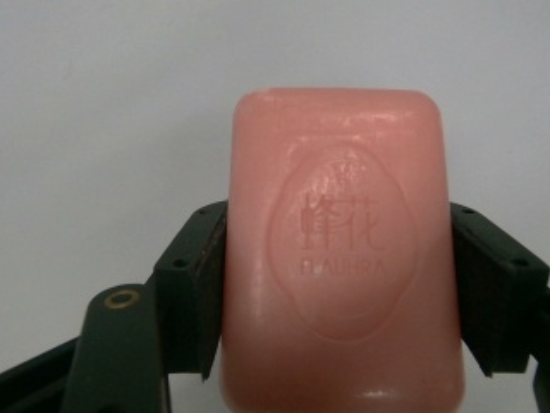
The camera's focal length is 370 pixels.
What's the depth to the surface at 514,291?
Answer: ~6.3cm
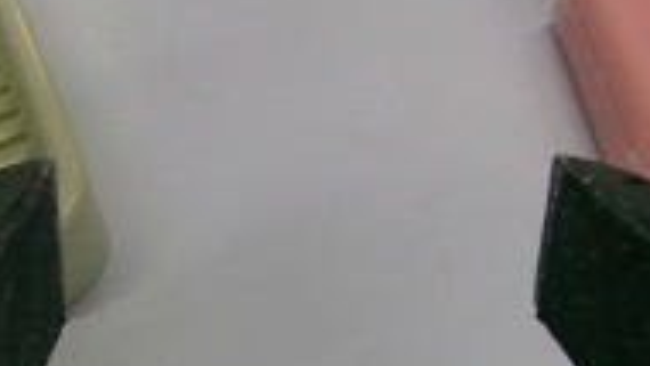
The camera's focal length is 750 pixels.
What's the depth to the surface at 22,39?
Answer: ~19.1cm
